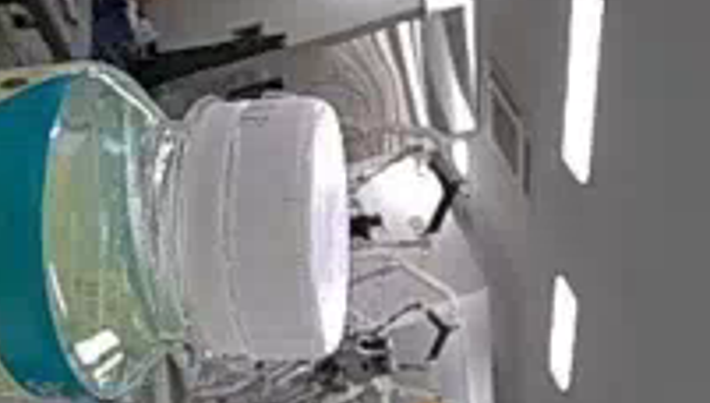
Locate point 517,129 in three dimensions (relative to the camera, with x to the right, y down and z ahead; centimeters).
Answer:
(108.5, -48.7, 534.1)

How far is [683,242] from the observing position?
362.5 cm

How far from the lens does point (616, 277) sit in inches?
175.80

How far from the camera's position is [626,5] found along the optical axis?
358.8 centimetres

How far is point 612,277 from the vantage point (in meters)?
4.538

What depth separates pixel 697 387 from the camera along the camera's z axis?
151.88 inches

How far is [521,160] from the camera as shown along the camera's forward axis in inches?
214.53

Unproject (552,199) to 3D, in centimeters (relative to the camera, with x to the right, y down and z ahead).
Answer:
(127.8, -0.6, 514.7)

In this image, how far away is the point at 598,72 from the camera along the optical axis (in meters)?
4.034

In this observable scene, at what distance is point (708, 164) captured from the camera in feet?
10.718

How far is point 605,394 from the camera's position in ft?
16.611

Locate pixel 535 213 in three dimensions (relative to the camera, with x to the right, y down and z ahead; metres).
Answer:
(1.257, 0.093, 5.553)
